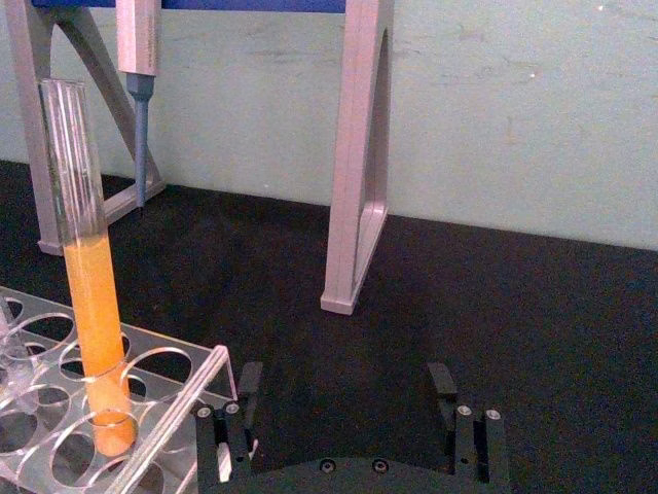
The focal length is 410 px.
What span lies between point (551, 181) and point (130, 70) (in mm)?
379

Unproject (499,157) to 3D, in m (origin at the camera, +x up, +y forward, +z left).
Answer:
(0.088, 0.396, -0.169)

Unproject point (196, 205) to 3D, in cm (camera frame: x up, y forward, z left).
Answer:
(4.9, 47.2, 15.2)

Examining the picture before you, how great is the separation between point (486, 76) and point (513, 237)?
15.9 cm

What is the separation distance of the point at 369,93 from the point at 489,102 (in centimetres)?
17.1

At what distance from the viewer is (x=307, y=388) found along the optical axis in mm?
260

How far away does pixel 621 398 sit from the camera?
0.253 metres

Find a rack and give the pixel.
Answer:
[62, 421]

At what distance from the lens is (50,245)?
1.236 ft

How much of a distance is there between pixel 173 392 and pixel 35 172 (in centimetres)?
27.3

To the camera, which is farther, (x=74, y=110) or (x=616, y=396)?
(x=616, y=396)

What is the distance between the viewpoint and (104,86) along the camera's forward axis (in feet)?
1.328

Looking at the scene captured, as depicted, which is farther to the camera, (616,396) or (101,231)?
(616,396)

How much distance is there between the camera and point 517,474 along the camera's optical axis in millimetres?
214

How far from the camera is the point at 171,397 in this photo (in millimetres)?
204

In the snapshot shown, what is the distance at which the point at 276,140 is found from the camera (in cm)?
45.5

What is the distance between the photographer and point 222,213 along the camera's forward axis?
0.455 meters

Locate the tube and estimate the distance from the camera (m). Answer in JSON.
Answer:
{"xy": [90, 298], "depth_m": 0.182}

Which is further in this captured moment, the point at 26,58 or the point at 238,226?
the point at 238,226
